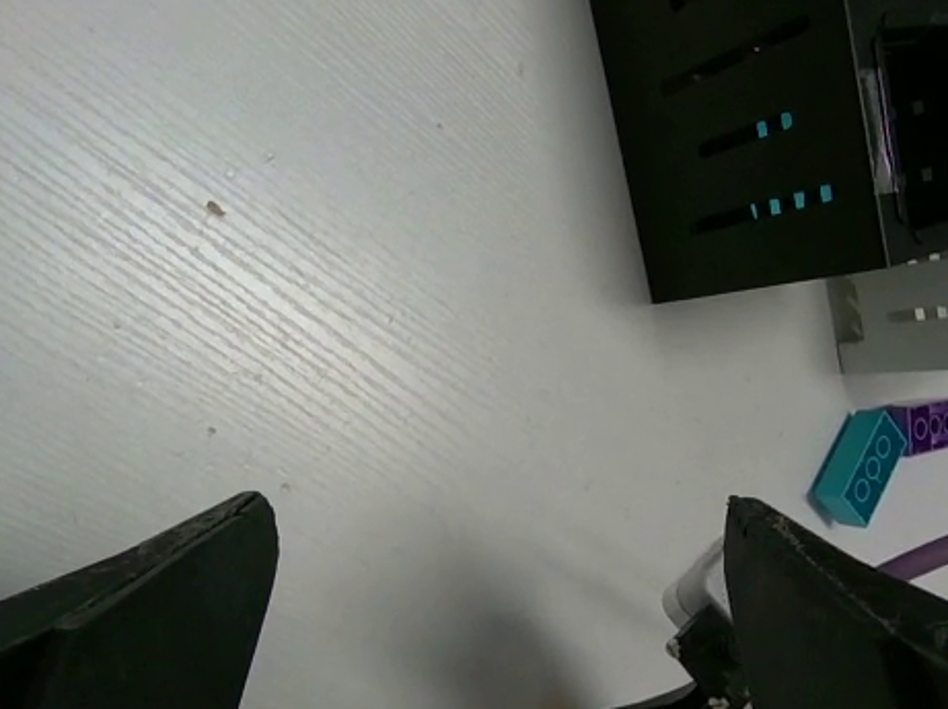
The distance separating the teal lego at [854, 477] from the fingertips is 37 centimeters.
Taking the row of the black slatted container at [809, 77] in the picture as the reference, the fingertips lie below it.
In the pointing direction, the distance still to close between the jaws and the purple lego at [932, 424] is 24 centimeters.
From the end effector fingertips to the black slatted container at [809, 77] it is 24 centimeters.
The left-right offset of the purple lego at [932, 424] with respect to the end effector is 26 centimeters to the right.
